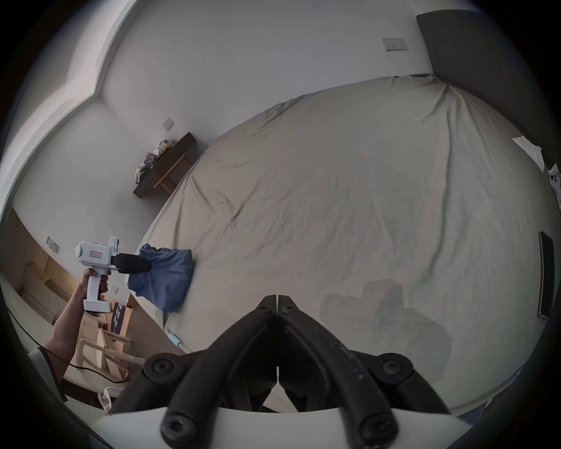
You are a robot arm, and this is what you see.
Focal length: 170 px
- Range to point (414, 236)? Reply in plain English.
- I'd estimate 19.0 cm.
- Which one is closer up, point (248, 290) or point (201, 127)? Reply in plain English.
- That would be point (248, 290).
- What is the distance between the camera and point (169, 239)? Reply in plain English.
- That's 56.2 cm.
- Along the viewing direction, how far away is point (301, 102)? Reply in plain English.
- 88.6 cm or so.
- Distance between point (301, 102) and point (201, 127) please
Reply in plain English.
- Best guess: 109.0 cm.
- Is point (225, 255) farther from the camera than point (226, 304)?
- Yes.
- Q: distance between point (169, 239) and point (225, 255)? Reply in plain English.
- Close to 37.9 cm.
